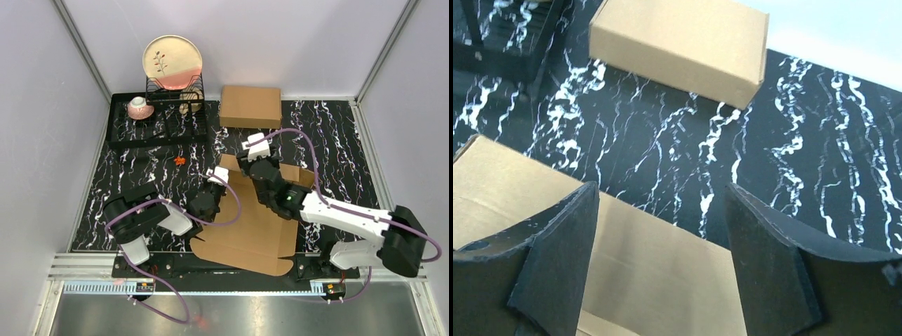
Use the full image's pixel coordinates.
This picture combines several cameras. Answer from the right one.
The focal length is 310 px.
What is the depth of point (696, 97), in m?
0.486
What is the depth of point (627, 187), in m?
0.387
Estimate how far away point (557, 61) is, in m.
0.463
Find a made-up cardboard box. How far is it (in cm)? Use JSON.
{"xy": [680, 32], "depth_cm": 45.9}
